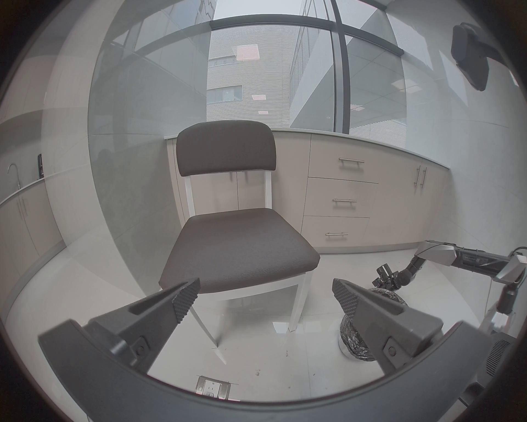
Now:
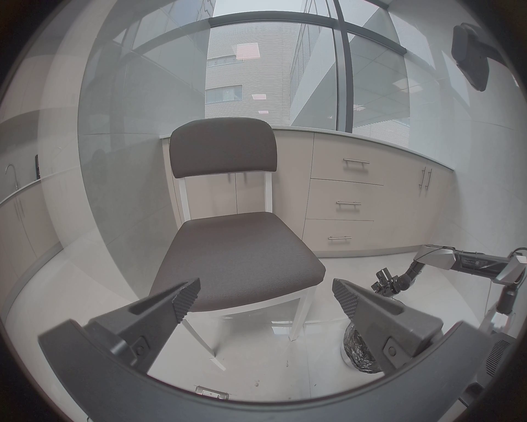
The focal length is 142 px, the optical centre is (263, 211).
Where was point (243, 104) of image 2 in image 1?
[243, 105]
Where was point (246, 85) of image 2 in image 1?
[245, 87]
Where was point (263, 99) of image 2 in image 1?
[262, 100]
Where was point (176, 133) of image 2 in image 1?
[182, 135]
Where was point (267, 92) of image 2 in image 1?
[266, 93]
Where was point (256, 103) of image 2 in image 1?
[255, 104]
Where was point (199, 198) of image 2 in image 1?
[202, 196]
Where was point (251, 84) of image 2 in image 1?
[252, 85]
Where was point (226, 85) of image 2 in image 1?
[227, 87]
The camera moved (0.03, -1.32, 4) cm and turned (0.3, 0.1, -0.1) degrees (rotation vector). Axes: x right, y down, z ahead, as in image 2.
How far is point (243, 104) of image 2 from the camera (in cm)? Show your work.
In image 1: (243, 105)
Lens distortion: too large to triangulate
Depth ~ 109.8 cm
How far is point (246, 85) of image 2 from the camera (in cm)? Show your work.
In image 1: (245, 87)
Lens distortion: too large to triangulate
Depth ~ 101.6 cm
